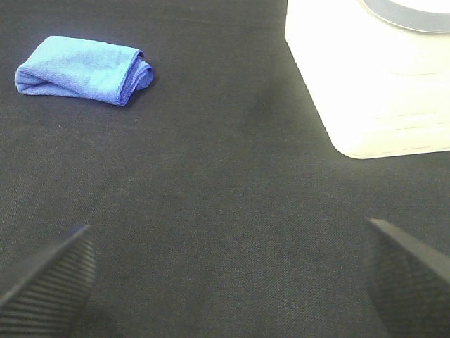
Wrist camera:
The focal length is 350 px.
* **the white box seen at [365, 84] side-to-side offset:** 138mm to the right
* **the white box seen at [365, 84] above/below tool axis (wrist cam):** 16mm up
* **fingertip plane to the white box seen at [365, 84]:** 234mm
